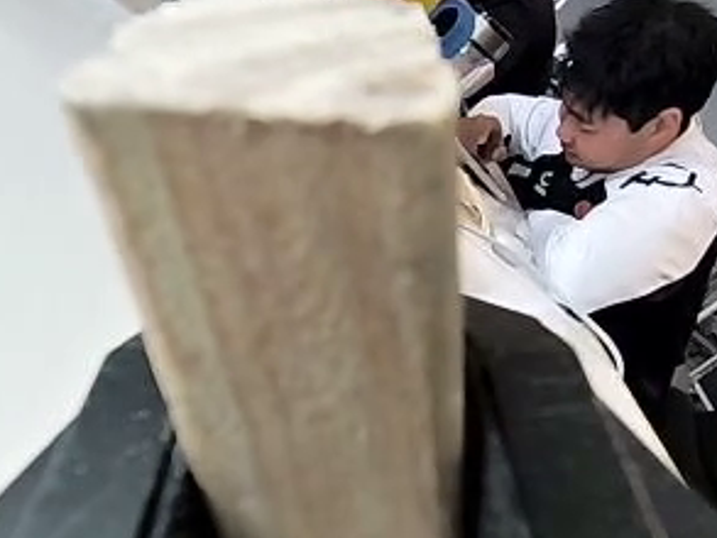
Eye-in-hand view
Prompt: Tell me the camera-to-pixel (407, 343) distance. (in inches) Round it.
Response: 2

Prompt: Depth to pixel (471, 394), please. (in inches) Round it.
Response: 3

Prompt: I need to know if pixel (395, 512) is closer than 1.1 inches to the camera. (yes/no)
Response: no

